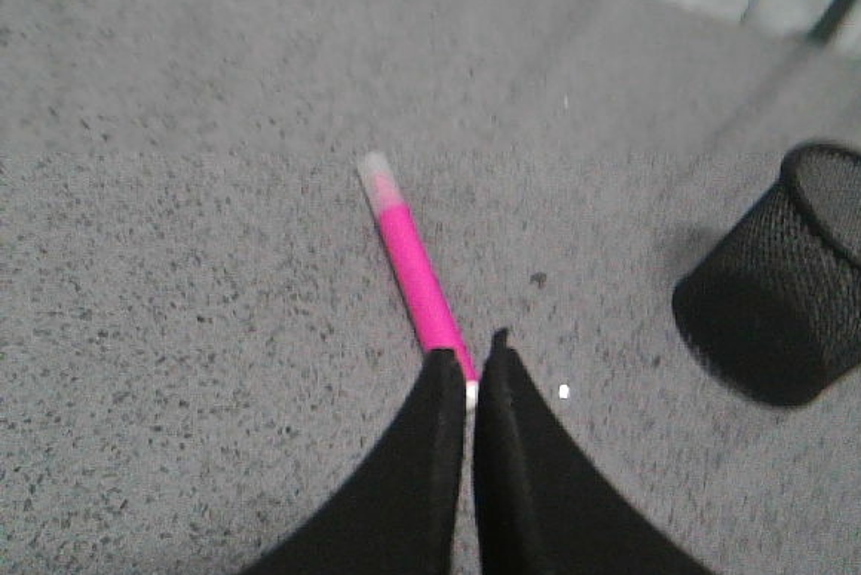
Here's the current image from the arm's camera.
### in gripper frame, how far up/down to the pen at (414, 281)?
67 millimetres down.

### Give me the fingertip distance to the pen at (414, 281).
185 millimetres.

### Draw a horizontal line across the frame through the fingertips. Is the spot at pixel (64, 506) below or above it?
Below.

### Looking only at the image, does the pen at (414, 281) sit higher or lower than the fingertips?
Higher.

